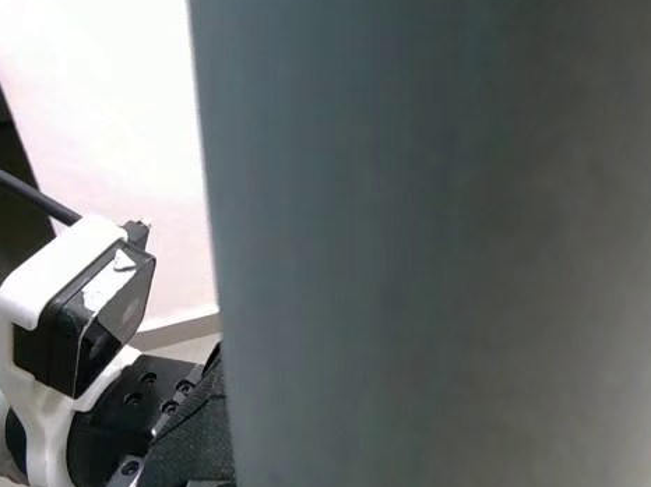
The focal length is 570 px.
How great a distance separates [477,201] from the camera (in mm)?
46

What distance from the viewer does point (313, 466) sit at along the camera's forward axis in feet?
0.200

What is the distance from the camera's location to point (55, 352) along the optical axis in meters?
0.167

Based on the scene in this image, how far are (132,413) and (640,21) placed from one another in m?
0.210

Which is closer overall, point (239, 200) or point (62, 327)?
point (239, 200)

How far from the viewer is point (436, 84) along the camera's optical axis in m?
0.044

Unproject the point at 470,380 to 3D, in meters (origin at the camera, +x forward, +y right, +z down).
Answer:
(0.051, 0.013, 0.012)

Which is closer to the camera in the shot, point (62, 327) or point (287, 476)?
point (287, 476)

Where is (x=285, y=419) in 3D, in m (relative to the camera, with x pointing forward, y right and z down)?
(0.061, -0.004, 0.019)

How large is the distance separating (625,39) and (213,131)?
37 mm

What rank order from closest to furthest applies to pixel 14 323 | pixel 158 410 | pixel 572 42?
1. pixel 572 42
2. pixel 14 323
3. pixel 158 410

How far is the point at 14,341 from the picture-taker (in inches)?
6.57

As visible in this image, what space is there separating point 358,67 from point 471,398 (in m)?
0.031

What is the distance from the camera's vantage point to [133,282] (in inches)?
7.48

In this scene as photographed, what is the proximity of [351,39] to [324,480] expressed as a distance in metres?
0.045

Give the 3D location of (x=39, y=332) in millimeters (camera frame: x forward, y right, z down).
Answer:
(164, -82, 26)

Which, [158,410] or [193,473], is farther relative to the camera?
[158,410]

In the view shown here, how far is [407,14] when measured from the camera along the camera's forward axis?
0.145ft

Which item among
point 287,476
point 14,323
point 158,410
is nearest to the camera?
point 287,476

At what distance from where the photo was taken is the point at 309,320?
0.181ft

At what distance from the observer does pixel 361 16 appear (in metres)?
0.045

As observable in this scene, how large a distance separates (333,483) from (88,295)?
0.431ft
